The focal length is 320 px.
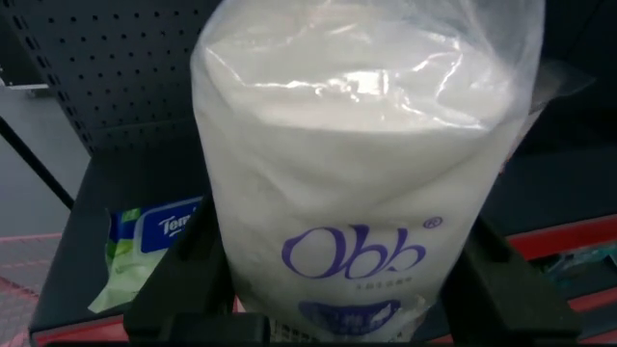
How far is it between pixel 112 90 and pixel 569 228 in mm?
708

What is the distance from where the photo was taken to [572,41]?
60.5 centimetres

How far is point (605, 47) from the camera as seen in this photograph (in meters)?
0.626

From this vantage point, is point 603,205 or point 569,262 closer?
point 603,205

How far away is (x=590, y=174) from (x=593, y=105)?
24.9 cm

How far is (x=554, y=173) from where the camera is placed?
0.520 m

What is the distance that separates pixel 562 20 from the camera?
0.572m

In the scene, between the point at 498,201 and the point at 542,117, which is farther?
the point at 542,117

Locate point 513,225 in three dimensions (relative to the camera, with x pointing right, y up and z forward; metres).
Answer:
(0.292, -0.066, 0.442)

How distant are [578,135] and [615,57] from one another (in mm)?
198

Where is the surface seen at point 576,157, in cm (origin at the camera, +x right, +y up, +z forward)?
(47.7, 3.6, 55.2)

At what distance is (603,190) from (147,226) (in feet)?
2.195

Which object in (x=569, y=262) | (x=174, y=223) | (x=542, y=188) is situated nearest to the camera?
(x=174, y=223)

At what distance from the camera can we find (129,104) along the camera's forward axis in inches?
19.87

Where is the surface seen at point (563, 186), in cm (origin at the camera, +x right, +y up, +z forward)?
(41.2, -1.3, 50.0)

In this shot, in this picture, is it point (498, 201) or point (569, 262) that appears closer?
point (498, 201)

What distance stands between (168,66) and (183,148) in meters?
0.138

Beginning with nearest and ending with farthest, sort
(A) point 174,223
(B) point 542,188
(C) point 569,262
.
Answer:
(A) point 174,223 → (B) point 542,188 → (C) point 569,262

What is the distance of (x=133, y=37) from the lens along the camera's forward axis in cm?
44.3

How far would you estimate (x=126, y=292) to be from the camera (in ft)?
1.078

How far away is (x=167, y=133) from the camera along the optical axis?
0.550 metres

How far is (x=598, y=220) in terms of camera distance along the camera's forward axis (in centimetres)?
45.5

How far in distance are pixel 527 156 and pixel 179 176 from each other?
0.593 metres
